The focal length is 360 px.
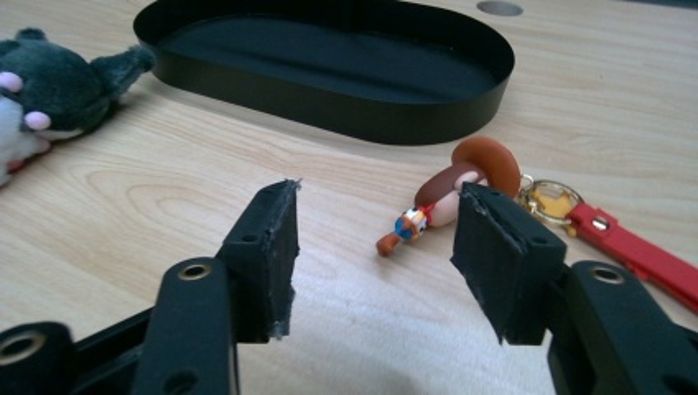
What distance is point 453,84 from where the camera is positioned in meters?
0.269

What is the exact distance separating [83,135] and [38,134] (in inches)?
1.00

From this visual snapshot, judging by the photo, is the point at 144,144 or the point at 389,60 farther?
the point at 389,60

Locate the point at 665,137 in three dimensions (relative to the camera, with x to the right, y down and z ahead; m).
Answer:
(0.206, -0.039, 0.230)

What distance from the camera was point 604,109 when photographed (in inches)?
9.92

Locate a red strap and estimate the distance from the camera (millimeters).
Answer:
[632, 250], 156 millimeters

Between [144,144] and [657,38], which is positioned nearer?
[144,144]

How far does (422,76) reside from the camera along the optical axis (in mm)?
276

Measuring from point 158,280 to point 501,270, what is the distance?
140 millimetres

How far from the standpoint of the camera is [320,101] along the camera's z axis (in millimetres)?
218

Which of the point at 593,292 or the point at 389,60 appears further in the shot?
the point at 389,60

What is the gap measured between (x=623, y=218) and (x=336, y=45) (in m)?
0.245

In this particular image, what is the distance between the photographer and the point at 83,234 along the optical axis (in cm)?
17.1

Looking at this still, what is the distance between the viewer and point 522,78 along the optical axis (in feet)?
0.925

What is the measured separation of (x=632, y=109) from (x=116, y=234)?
13.16 inches

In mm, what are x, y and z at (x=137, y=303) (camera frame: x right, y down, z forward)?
(-87, 44, 147)

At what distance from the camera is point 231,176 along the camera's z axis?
201 mm

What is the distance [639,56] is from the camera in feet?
1.024
